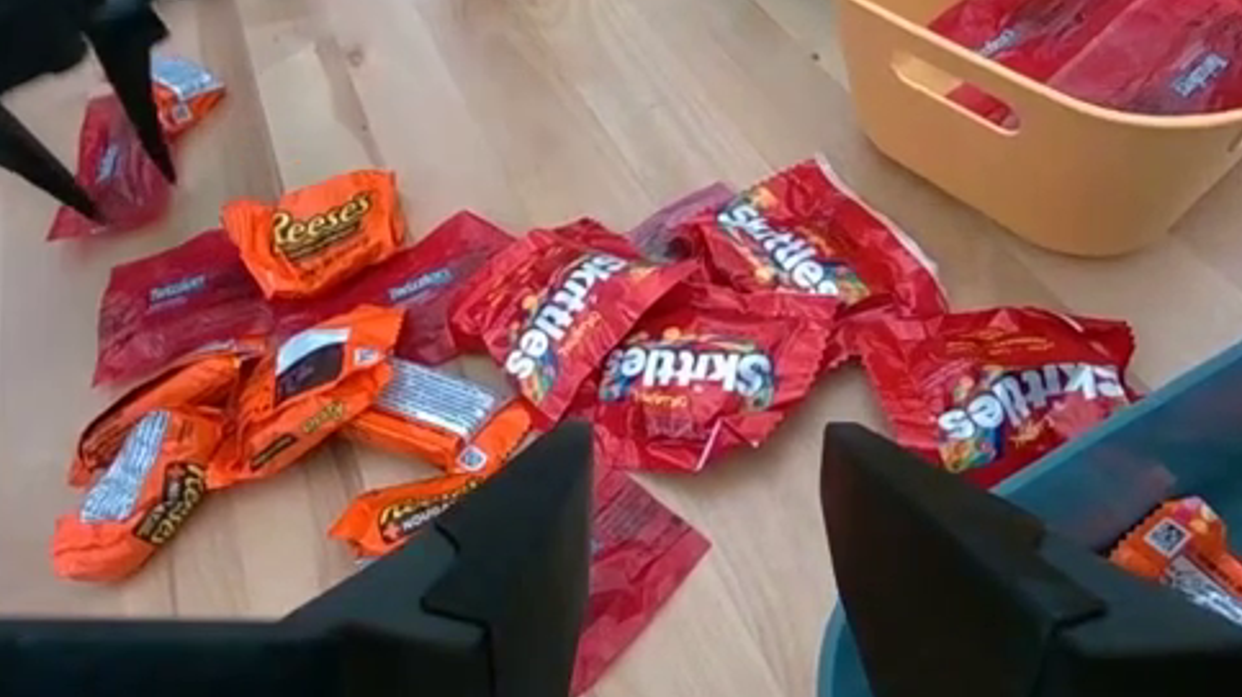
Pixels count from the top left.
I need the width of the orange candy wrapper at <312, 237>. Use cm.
Around 6.3 cm across.
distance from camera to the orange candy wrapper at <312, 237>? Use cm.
33.9 cm from the camera.
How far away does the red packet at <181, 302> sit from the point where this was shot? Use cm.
Roughly 34.5 cm.
